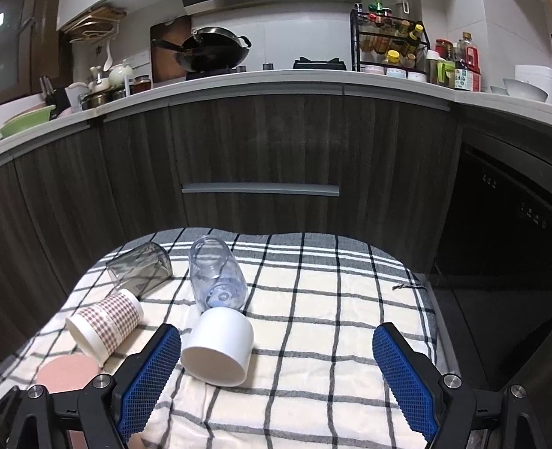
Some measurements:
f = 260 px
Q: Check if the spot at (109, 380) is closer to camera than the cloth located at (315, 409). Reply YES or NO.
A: YES
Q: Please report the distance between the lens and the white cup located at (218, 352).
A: 0.206 meters
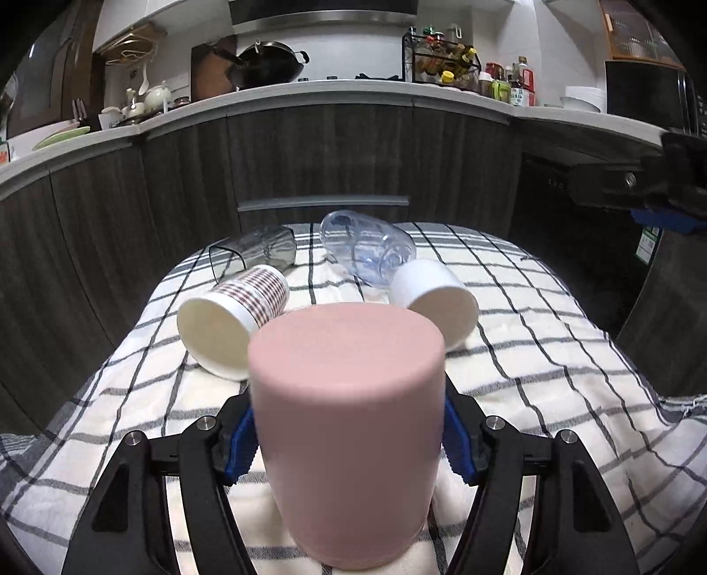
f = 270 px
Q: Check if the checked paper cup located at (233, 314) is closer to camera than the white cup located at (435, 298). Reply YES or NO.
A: YES
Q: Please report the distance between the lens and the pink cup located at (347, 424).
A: 0.059 meters
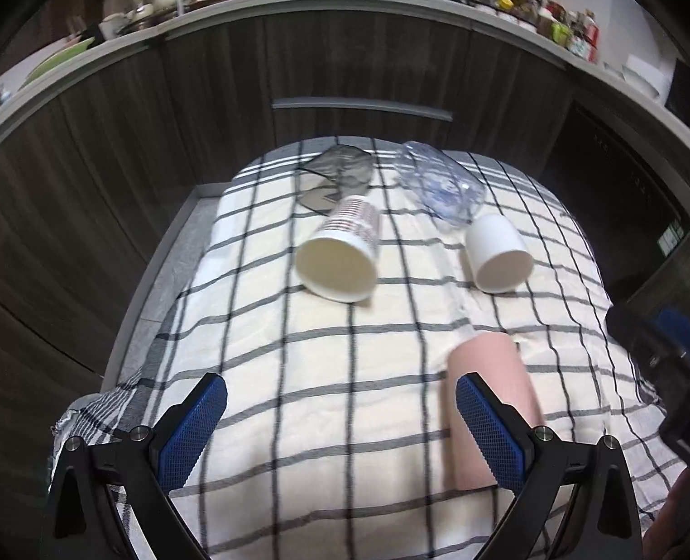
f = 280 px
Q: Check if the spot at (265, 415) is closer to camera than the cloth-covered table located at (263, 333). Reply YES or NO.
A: YES
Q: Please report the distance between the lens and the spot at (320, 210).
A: 0.332 meters
